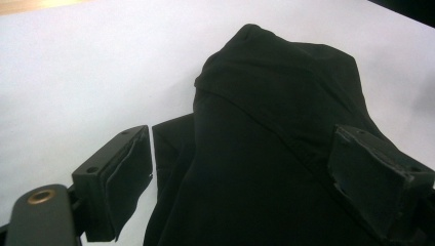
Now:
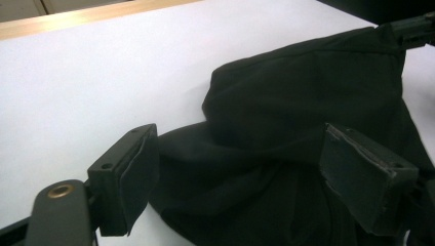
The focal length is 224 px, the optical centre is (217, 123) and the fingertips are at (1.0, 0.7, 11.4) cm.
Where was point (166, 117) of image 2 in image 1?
[172, 99]
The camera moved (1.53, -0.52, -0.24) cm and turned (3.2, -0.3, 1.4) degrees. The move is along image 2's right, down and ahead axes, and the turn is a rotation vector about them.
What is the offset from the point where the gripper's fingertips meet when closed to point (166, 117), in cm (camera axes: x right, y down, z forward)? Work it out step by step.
Match in image 1: (172, 99)
Lens distortion: small
With the camera's turn undone = (172, 99) rotated by (-3.2, 0.3, -1.4) degrees = (173, 113)
Shift in x = 173 - 166 = 7 px, too small to triangulate
Depth ≈ 21.3 cm
Right of the camera = (x - centre x) * depth / focal length = (166 - 217) * 21.3 / 224 = -4.8 cm
Down from the camera = (y - centre y) * depth / focal length = (117 - 123) * 21.3 / 224 = -0.6 cm
Offset = (right, down, depth) - fingertips = (-4.8, -0.6, 21.3) - (1.0, 0.7, 11.4) = (-5.8, -1.3, 9.9) cm
Between the fingers? no
